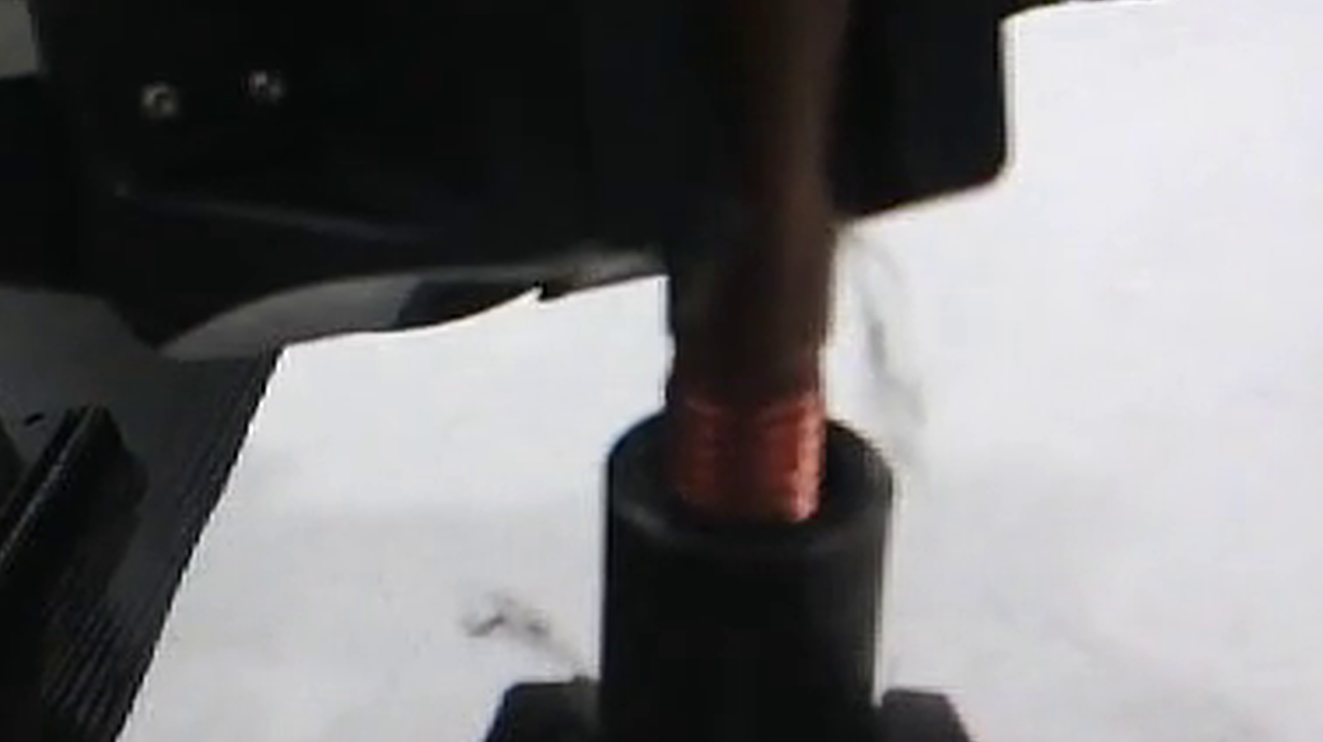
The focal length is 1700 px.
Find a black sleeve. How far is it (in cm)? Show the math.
Pixel: (747, 701)
Endpoints: (600, 692), (872, 704)
Span in pixels = sqrt((872 - 600)^2 + (704 - 692)^2) = 272 px
Physical span: about 1.7 cm
Depth = focal length * physical span / span in pixels = 1700 * 1.7 / 272 = 10.6 cm
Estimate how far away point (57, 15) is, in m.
0.12
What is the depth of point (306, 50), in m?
0.12
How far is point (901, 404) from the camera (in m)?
0.37
